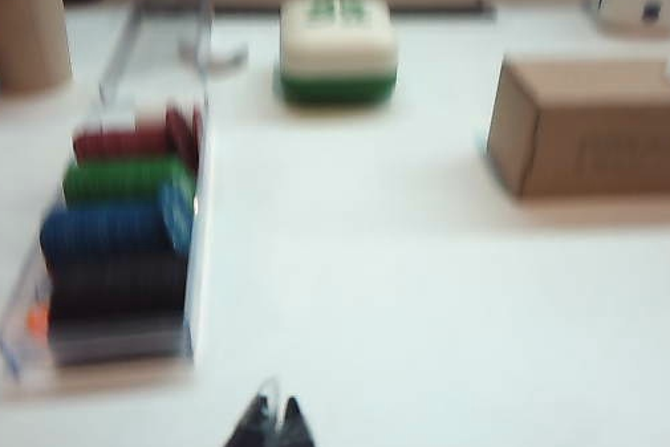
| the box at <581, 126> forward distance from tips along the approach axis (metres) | 0.235 |
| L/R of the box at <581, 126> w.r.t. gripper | right |
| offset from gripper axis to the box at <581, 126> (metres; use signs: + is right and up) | 0.141, -0.053 |
